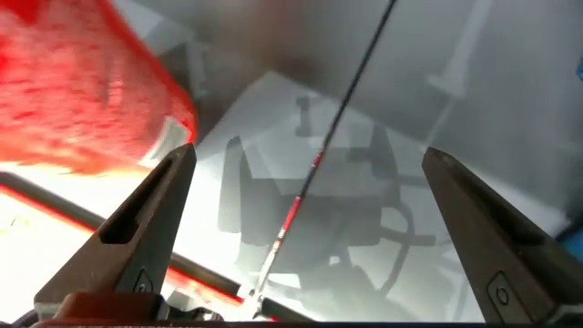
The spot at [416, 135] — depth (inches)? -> 7.7in.
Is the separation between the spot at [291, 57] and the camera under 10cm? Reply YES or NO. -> NO.
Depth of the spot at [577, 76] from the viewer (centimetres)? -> 21.1cm.
